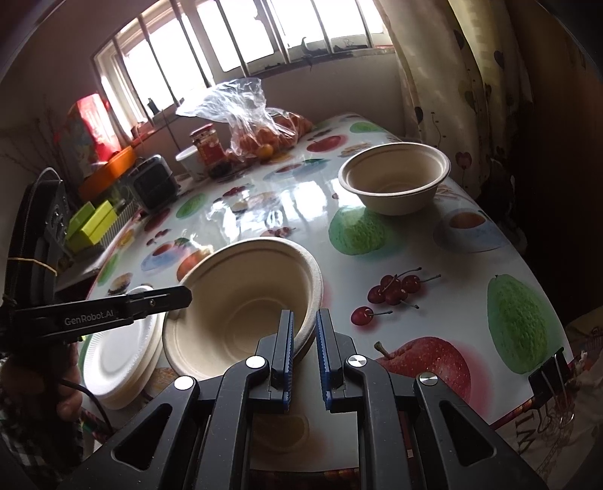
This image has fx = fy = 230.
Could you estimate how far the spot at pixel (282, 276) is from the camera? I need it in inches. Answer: roughly 7.4 inches
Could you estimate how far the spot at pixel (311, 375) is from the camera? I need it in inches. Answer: roughly 6.3 inches
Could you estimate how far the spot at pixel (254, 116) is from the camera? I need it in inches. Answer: roughly 19.5 inches
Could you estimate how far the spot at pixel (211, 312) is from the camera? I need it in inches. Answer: roughly 7.3 inches
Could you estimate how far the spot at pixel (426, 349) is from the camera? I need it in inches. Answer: roughly 5.6 inches
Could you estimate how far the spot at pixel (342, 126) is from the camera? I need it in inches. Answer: roughly 20.5 inches
